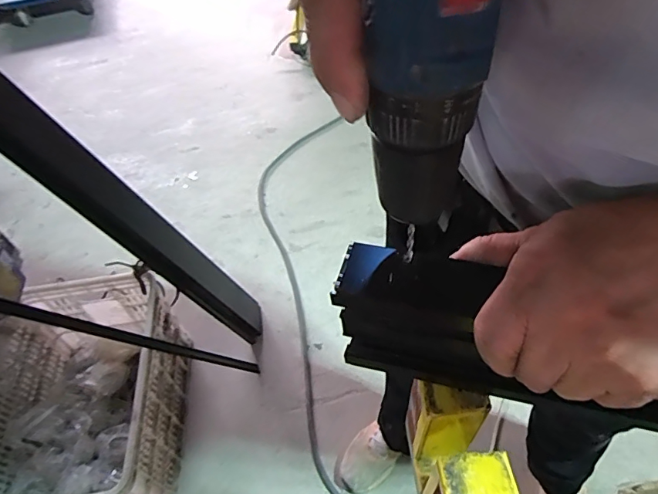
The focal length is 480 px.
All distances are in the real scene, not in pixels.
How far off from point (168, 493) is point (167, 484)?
2.6 cm

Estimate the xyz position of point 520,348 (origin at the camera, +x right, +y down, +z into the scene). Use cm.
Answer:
(9.2, 4.9, 22.0)

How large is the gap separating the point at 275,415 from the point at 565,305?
1153mm

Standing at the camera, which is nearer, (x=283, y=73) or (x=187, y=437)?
(x=187, y=437)

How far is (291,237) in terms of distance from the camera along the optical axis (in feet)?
5.325

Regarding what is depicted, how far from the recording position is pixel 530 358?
0.216 metres

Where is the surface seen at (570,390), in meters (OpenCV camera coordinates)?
(0.116, 0.068, 0.217)

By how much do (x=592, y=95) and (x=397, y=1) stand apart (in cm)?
9.3

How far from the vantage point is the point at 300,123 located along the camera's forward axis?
78.03 inches

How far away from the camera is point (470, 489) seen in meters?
0.269

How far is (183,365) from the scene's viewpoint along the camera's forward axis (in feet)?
4.335

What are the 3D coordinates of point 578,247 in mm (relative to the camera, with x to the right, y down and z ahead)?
(109, 0, 201)

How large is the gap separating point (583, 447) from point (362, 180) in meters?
1.128

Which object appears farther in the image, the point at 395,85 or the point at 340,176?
the point at 340,176

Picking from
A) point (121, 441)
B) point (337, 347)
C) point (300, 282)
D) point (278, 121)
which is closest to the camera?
point (121, 441)

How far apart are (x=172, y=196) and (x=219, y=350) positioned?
0.716 meters

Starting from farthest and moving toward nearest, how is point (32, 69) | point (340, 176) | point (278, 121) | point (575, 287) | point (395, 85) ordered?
1. point (32, 69)
2. point (278, 121)
3. point (340, 176)
4. point (575, 287)
5. point (395, 85)

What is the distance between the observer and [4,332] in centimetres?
117.8

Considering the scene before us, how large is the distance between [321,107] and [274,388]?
3.885ft

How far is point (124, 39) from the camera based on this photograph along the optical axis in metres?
2.597

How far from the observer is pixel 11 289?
3.716 feet

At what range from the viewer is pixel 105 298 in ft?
4.165

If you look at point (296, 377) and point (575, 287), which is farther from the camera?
point (296, 377)
